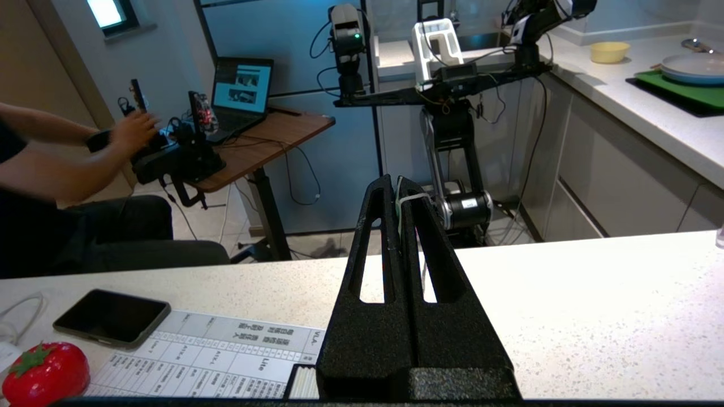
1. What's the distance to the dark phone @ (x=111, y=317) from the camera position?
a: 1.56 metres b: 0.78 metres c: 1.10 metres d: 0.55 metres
d: 0.55 metres
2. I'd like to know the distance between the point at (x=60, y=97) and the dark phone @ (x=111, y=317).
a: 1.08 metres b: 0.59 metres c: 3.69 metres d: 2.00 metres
d: 2.00 metres
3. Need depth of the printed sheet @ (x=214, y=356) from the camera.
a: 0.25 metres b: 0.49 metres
b: 0.49 metres
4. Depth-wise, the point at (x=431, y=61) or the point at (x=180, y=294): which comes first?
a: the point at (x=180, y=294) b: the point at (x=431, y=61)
a: the point at (x=180, y=294)
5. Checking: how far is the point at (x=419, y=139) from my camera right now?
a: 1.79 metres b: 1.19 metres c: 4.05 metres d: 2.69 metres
a: 1.79 metres
